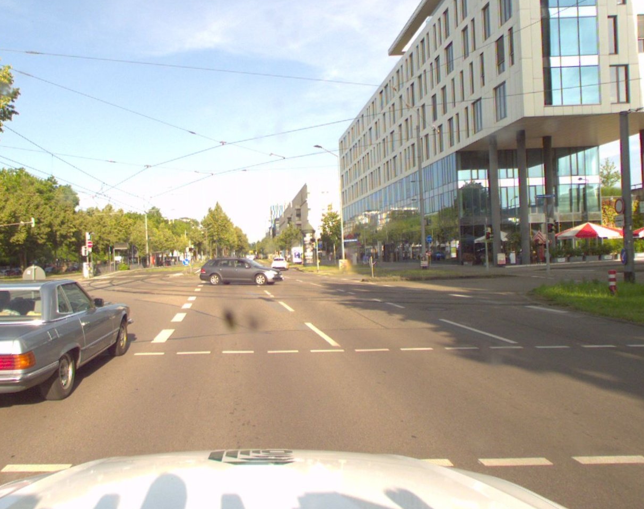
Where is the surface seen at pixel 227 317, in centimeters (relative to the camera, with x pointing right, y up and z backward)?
(-238, -152, -1237)

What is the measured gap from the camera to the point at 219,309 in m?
14.2

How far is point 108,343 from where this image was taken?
22.5 ft

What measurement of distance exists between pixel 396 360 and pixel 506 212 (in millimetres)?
47229

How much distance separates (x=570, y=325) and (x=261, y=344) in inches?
243

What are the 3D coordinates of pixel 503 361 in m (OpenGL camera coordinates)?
(2.41, -1.45, -7.53)

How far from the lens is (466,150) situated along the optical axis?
51.2 meters

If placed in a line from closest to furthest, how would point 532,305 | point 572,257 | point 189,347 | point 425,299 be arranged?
point 189,347 → point 532,305 → point 425,299 → point 572,257

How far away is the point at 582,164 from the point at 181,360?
175ft

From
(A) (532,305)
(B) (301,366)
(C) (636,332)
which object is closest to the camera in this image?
(B) (301,366)

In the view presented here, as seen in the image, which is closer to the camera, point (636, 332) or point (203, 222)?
point (636, 332)

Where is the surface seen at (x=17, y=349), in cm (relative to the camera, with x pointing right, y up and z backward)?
(-279, -86, -432)

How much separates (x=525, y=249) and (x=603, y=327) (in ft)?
113

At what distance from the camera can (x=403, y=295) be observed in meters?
17.8

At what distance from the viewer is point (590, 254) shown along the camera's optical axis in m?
43.7

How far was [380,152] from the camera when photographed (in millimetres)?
78701

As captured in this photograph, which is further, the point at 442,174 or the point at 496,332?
the point at 442,174

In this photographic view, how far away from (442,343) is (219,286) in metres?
18.4

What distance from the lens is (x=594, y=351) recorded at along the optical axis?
27.3 ft

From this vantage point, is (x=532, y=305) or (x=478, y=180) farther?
(x=478, y=180)

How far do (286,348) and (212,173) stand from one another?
1894 cm

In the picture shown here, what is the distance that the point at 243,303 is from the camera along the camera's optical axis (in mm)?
15729

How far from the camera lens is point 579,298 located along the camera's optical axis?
15.0 metres
